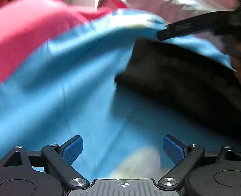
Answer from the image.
Q: Please tell me the depth of the surface at (2,89) as seen from the camera.
A) 9.3 cm
B) 18.8 cm
C) 4.6 cm
D) 2.3 cm
A: B
Q: distance from the surface at (2,89) to the surface at (128,124)?
A) 83.0 cm
B) 32.4 cm
C) 51.8 cm
D) 20.2 cm
A: D
Q: Does the gap between the lens and the blue bedsheet at (55,94) exceed 10 cm?
A) No
B) Yes
A: B
Q: which is nearer, the surface at (108,62) or the surface at (161,111)
A) the surface at (108,62)
B) the surface at (161,111)
A: B
Q: i need the depth for the black pants at (189,84)
A) 23.5 cm
B) 11.1 cm
A: A
Q: I want to know how far the surface at (128,124) is from the camera.
A) 20.9 cm
B) 34.0 cm
C) 55.2 cm
A: A
Q: Would the surface at (208,130) be more than 10 cm from the camera in this shot?
A) Yes
B) No
A: A
